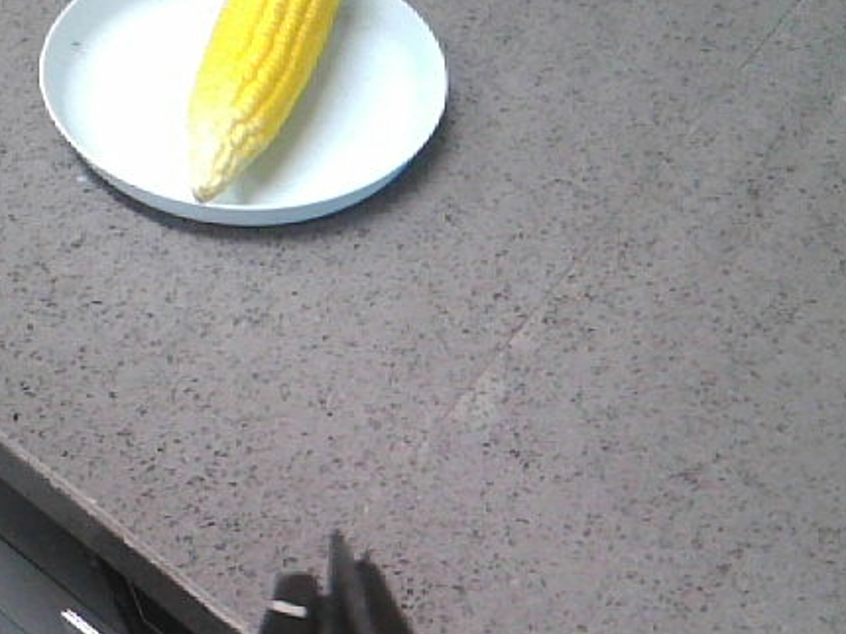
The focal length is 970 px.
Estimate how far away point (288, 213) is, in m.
0.400
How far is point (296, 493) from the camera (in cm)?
34.3
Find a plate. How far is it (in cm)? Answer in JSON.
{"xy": [119, 62], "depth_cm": 46.6}
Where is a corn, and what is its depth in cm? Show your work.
Pixel: (272, 28)
Endpoints: (210, 37), (309, 77)
Size in pixels = √((309 − 210)² + (77 − 37)²) = 107 px
Actual size ≈ 4.5 cm
Distance from the camera = focal length × actual size / size in pixels = 970 × 4.5 / 107 = 40.8 cm
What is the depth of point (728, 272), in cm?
41.8
